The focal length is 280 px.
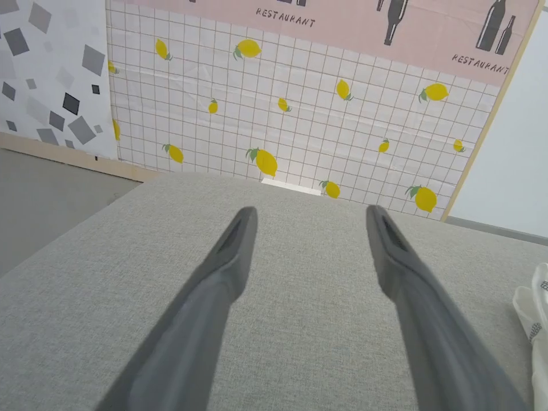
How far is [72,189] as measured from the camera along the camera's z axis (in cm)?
112.7

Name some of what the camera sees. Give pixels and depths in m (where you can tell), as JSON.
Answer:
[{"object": "speckled panel", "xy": [41, 73], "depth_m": 1.058}, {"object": "lemon-print panel", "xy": [304, 114], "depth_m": 0.928}, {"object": "white block", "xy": [291, 186]}]

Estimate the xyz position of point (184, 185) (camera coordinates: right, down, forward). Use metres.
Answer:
(-0.149, -0.034, 0.484)

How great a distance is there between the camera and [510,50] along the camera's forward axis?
0.72 metres

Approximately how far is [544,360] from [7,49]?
1.64 m

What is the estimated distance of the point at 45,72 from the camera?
41.38 inches

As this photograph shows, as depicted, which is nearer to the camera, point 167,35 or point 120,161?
point 167,35

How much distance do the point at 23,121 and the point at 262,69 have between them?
3.357 feet

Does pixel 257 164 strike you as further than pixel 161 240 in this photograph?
Yes

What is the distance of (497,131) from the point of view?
3.151ft

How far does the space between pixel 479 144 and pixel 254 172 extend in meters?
0.78

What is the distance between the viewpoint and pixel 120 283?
283 mm

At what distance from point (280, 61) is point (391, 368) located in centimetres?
87.5

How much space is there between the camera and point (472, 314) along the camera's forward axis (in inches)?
11.25

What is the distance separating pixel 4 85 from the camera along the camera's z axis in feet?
3.67

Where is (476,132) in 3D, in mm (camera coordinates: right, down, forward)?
(659, -240, 836)

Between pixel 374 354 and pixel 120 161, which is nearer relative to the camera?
pixel 374 354

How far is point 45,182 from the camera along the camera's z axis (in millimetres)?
1147
